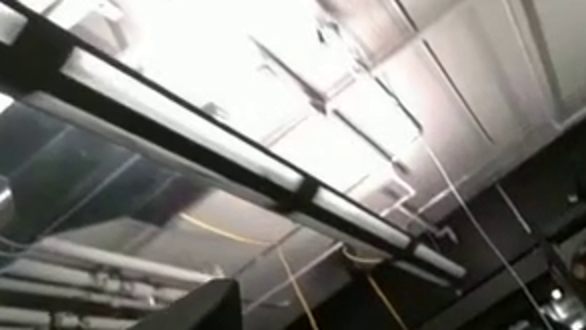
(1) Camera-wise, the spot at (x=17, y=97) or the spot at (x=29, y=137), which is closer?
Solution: It looks like the spot at (x=17, y=97) is nearer.
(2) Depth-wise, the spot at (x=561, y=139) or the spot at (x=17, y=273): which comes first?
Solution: I'd say the spot at (x=17, y=273).
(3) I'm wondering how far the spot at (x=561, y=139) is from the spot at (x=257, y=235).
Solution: I'd say 8.0 feet.
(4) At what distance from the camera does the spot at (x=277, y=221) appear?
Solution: Around 13.3 feet.
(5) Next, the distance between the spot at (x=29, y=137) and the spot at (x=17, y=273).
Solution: roughly 4.8 feet
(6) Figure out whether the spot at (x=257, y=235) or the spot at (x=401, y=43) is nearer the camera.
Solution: The spot at (x=401, y=43), by the look of it.
